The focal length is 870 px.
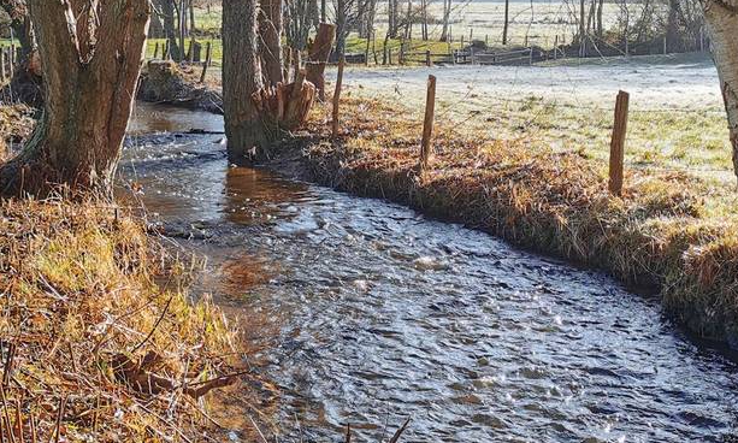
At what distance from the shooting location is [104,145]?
1006 centimetres

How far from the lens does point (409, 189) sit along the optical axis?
1284 centimetres

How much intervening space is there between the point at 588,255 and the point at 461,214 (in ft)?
7.85

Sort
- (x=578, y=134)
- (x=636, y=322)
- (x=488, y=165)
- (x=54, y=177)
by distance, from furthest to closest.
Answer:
(x=578, y=134)
(x=488, y=165)
(x=54, y=177)
(x=636, y=322)

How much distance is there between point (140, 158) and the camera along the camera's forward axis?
16090 millimetres

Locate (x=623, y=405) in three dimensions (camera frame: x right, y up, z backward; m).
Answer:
(1.92, -1.39, -6.51)

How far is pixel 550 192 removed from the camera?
431 inches

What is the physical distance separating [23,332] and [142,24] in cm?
511

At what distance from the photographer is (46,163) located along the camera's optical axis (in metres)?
9.77

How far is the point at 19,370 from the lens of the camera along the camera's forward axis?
196 inches

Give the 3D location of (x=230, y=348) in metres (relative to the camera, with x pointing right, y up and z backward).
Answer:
(-1.13, -1.04, -7.14)

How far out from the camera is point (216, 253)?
10280 mm

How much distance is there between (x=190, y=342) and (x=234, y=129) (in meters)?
10.2

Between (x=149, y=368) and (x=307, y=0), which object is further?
(x=307, y=0)

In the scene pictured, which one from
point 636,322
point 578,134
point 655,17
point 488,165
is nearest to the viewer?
point 636,322

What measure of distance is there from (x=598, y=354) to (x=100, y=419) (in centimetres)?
439

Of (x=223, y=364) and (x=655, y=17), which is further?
(x=655, y=17)

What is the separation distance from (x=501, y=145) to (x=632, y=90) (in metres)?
14.3

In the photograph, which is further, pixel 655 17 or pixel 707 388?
pixel 655 17

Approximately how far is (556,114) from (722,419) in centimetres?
1262

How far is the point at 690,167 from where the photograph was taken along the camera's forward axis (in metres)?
12.0

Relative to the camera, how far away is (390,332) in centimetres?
787

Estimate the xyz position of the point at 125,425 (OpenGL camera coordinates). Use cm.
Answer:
(-132, -111, -473)
